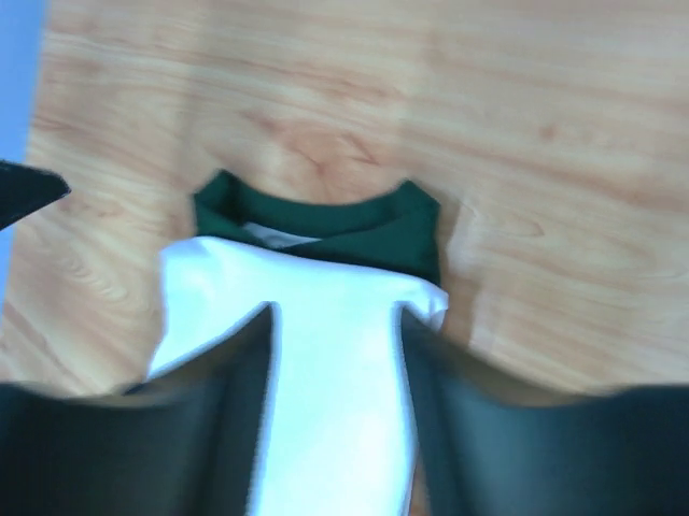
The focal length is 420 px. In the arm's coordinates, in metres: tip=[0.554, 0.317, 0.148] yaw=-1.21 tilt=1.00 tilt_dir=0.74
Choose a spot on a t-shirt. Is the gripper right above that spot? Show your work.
T-shirt: at (336, 441)
Going straight down, the gripper lands at: (417, 298)
Gap right in the picture ≈ -0.048 m
Gap up in the picture ≈ -0.085 m
Picture right, in the arm's axes = (cos(yaw), sin(yaw)) = (cos(-1.21), sin(-1.21)) = (0.353, -0.936)
Picture up, in the arm's axes = (-sin(yaw), cos(yaw)) = (0.936, 0.353)
Move = gap right × picture right + gap up × picture up = -0.048 × (0.353, -0.936) + (-0.085) × (0.936, 0.353) = (-0.097, 0.015) m
Target = tip + move = (0.554, 0.317) + (-0.097, 0.015) = (0.457, 0.332) m
Distance to move = √((-0.097)² + 0.015²) = 0.098 m
Lined up (within 0.02 m)? 0.098 ≥ 0.02, so no
